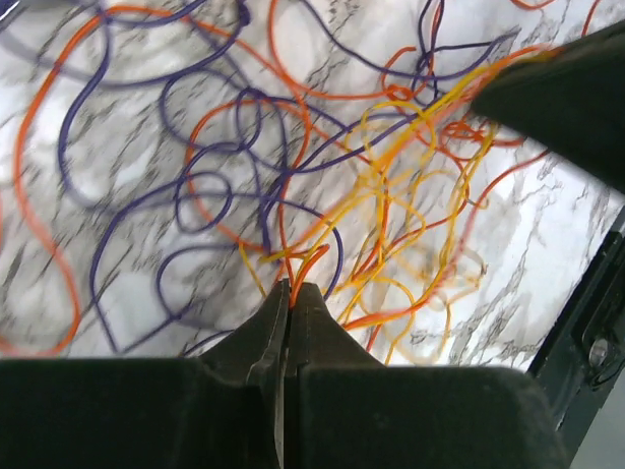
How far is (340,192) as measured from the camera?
0.642 ft

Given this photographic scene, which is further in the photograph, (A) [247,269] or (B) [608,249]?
(B) [608,249]

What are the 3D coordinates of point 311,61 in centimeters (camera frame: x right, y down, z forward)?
(0.0, -7.7, 17.8)

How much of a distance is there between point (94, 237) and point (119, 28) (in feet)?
0.241

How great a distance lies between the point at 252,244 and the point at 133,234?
0.159 ft

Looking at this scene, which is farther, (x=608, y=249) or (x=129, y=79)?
(x=608, y=249)

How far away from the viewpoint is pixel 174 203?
156 mm

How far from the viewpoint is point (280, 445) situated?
2.92 inches

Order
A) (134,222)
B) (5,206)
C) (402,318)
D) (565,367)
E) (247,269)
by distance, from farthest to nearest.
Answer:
1. (565,367)
2. (402,318)
3. (247,269)
4. (134,222)
5. (5,206)

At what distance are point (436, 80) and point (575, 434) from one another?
0.353m

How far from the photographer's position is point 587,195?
1.051 feet

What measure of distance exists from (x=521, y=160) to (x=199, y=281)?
0.226 meters

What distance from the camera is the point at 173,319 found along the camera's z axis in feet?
0.529

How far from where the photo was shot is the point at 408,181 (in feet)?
0.712

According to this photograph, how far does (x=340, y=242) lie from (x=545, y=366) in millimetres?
239

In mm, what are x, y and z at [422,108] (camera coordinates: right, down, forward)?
(59, -68, 215)

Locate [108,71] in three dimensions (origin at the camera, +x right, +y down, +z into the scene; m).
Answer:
(-0.071, -0.056, 0.139)

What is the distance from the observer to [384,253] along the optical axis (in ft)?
0.705

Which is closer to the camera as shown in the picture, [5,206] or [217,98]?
[5,206]

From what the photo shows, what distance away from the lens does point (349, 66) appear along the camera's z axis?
18.9 cm

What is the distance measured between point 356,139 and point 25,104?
0.435 feet

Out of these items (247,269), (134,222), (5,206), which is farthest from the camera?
(247,269)

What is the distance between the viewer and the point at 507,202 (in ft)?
0.872
